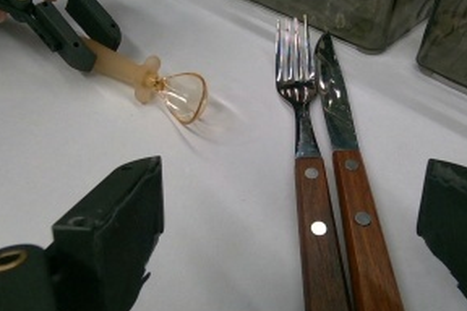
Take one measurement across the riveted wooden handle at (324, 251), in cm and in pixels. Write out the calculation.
True size ≈ 1.4 cm
Edges: (300, 253), (339, 250)
Apparent size = sqrt((339 - 300)^2 + (253 - 250)^2) = 39 px
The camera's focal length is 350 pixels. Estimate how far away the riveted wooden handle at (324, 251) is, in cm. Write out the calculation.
Depth = focal length * true size / apparent size = 350 * 1.4 / 39 = 12.6 cm
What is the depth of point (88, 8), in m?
0.22
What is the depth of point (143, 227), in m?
0.08
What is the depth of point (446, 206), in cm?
8.5
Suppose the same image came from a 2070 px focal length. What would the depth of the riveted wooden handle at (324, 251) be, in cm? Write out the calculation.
Depth = focal length * true size / apparent size = 2070 * 1.4 / 39 = 74.3 cm
